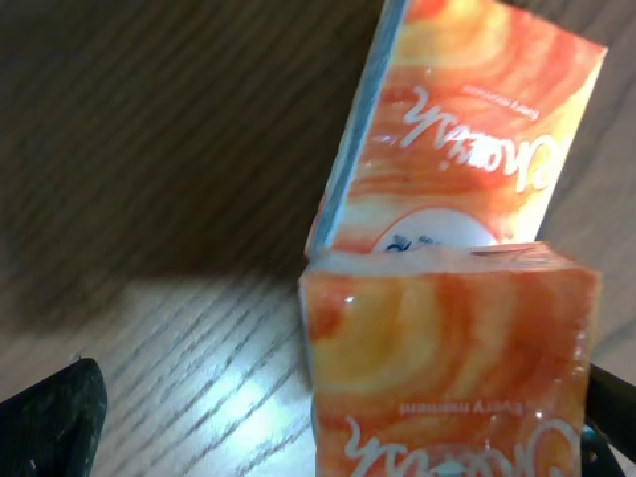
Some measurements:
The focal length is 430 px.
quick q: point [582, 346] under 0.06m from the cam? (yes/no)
no
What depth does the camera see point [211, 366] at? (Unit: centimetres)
12.8
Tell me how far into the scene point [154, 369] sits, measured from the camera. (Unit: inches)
4.9
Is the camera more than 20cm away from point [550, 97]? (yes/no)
no
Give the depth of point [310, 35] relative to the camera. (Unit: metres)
0.117
